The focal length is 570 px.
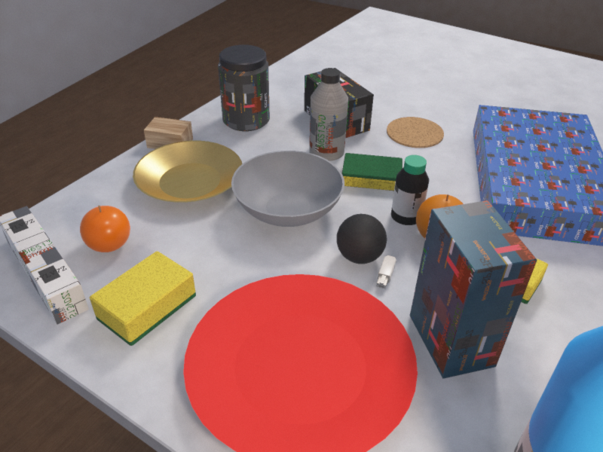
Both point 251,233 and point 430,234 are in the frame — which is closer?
point 430,234

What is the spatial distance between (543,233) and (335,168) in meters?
0.310

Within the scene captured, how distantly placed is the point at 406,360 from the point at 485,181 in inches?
14.01

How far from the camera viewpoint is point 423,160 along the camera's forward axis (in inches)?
31.07

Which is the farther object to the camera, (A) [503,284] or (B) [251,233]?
(B) [251,233]

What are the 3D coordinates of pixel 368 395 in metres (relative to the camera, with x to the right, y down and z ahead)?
(0.071, 0.180, 0.605)

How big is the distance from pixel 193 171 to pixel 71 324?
33.2 centimetres

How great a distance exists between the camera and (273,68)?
1227 millimetres

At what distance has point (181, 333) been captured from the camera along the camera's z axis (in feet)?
2.213

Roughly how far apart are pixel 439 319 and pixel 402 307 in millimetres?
99

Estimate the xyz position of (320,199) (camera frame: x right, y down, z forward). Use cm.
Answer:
(2.9, -4.0, 86.2)

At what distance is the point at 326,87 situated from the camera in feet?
2.918

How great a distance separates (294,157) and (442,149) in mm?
276

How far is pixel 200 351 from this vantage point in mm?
635

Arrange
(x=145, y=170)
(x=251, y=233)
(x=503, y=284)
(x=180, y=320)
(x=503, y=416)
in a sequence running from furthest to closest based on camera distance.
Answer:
(x=145, y=170) → (x=251, y=233) → (x=180, y=320) → (x=503, y=416) → (x=503, y=284)

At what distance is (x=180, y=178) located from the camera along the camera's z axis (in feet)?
2.978

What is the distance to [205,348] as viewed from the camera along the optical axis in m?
0.640

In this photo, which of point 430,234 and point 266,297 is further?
point 266,297

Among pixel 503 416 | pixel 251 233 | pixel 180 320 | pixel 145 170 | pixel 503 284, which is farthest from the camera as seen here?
pixel 145 170

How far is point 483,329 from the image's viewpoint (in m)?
0.588

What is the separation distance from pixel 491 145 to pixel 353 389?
483mm

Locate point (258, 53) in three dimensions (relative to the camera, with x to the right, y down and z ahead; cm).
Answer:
(-7.4, -29.5, 97.5)

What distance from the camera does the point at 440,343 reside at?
24.47 inches
